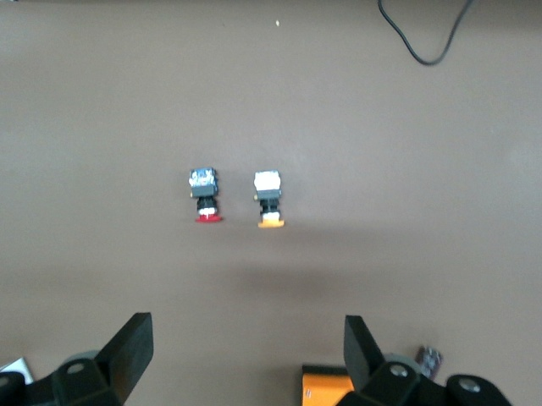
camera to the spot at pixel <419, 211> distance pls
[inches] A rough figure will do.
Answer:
approx. 19in
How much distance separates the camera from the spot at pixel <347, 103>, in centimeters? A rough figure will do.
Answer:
approx. 48cm
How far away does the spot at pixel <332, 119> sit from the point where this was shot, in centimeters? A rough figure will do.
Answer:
approx. 49cm
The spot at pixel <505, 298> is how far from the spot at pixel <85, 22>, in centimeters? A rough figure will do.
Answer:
approx. 76cm
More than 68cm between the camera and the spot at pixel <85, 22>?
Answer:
no
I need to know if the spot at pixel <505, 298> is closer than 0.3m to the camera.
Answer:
no
